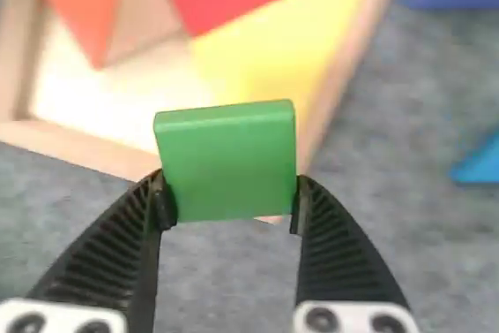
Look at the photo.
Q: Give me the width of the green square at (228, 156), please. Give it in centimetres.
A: roughly 3.7cm
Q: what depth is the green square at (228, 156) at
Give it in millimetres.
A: It's 111mm away.
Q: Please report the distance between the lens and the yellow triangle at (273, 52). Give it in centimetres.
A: It's 14.1cm away.
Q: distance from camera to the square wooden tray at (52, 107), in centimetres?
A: Looks like 15.2cm.
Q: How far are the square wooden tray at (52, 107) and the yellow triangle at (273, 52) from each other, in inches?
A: Estimated: 3.4in.
